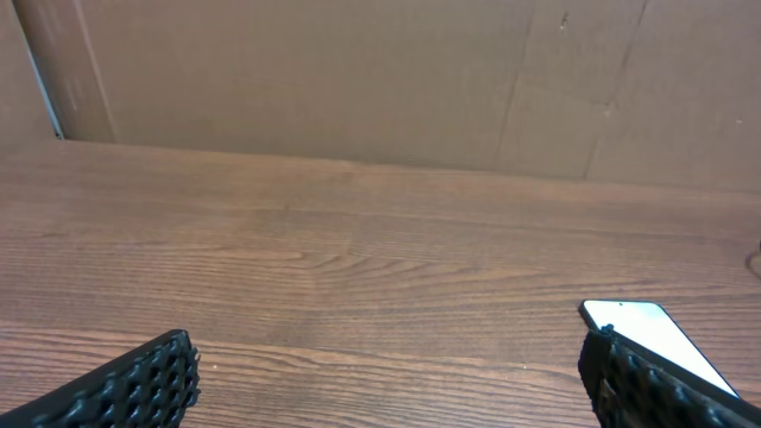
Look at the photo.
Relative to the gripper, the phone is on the right.
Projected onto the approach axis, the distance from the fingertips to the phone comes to 19.3 centimetres.
